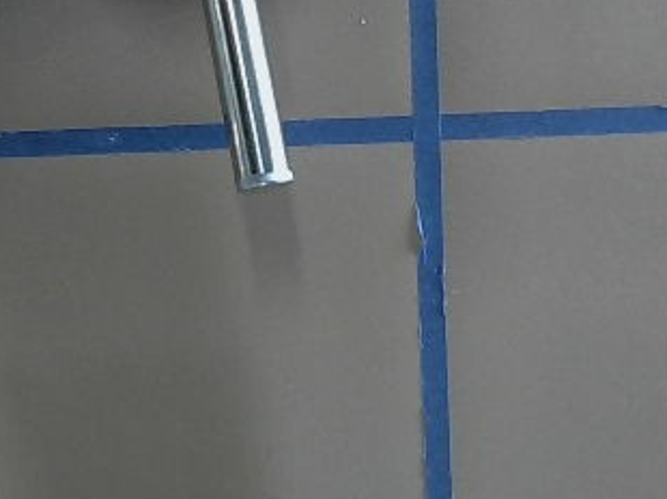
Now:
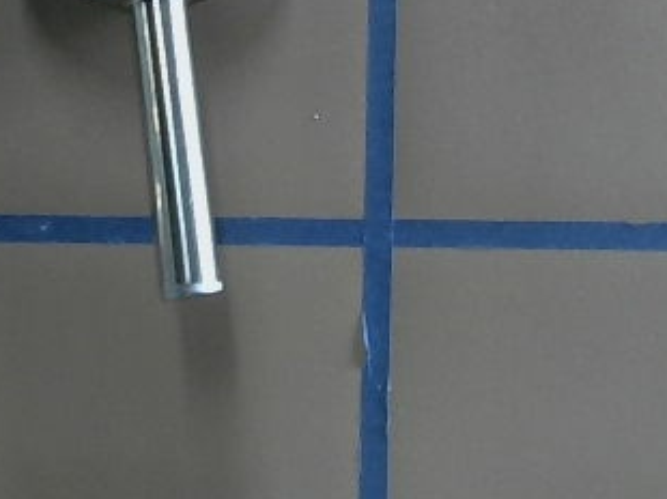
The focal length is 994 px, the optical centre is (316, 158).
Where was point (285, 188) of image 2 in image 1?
[336, 91]
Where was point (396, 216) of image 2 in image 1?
[444, 111]
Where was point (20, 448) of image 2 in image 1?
[103, 345]
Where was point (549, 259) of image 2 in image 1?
[588, 144]
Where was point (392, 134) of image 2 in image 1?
[435, 34]
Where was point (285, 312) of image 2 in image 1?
[343, 207]
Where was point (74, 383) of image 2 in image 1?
[149, 283]
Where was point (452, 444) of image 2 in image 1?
[505, 320]
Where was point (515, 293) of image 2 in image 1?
[557, 178]
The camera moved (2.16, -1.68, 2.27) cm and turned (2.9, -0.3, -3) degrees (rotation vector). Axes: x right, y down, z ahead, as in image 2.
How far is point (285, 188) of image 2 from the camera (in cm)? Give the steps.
Match in image 1: (336, 91)
Lens distortion: small
Corrected for the turn = (336, 91) rotated by (-2.9, 0.3, 3) degrees = (343, 143)
Parallax in x = 343 - 285 = 58 px
Pixels from centre = 343 - 316 = 27 px
Depth = (focal length × move right - pixels from centre × move ahead) / parallax = (994 × 2.16 - 27 × 2.27) / 58 = (2147.04 - 61.29) / 58 = 2085.75 / 58 = 36.0 cm
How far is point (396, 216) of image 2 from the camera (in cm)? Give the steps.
Match in image 1: (444, 111)
Lens distortion: small
Corrected for the turn = (444, 111) rotated by (-2.9, 0.3, 3) degrees = (450, 168)
Parallax in x = 450 - 396 = 54 px
Pixels from centre = 450 - 316 = 134 px
Depth = (focal length × move right - pixels from centre × move ahead) / parallax = (994 × 2.16 - 134 × 2.27) / 54 = (2147.04 - 304.18) / 54 = 1842.86 / 54 = 34.1 cm
